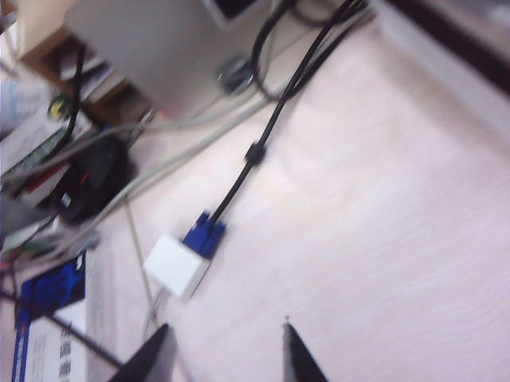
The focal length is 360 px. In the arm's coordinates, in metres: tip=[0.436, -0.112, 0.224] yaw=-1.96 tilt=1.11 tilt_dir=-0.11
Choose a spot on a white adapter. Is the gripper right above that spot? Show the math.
White adapter: at (176, 265)
Going straight down, the gripper lands at: (380, 380)
Error right in the image ≈ -0.162 m
Error up in the image ≈ 0.091 m
Image right, in the arm's axes = (cos(yaw), sin(yaw)) = (cos(-1.96), sin(-1.96)) = (-0.379, -0.925)
Image up, in the arm's axes = (-sin(yaw), cos(yaw)) = (0.925, -0.379)
Move = error right × image right + error up × image up = -0.162 × (-0.379, -0.925) + 0.091 × (0.925, -0.379) = (0.146, 0.115) m
New position = tip + move = (0.436, -0.112) + (0.146, 0.115) = (0.582, 0.003) m
Distance to move = √(0.146² + 0.115²) = 0.186 m
Lined up (within 0.02 m)? 0.186 ≥ 0.02, so no
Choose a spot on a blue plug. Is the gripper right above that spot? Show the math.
Blue plug: at (205, 235)
Going straight down, the gripper lands at: (380, 380)
Error right in the image ≈ -0.131 m
Error up in the image ≈ 0.115 m
Image right, in the arm's axes = (cos(yaw), sin(yaw)) = (cos(-1.96), sin(-1.96)) = (-0.379, -0.925)
Image up, in the arm's axes = (-sin(yaw), cos(yaw)) = (0.925, -0.379)
Move = error right × image right + error up × image up = -0.131 × (-0.379, -0.925) + 0.115 × (0.925, -0.379) = (0.156, 0.078) m
New position = tip + move = (0.436, -0.112) + (0.156, 0.078) = (0.592, -0.034) m
Distance to move = √(0.156² + 0.078²) = 0.174 m
Lined up (within 0.02 m)? 0.174 ≥ 0.02, so no
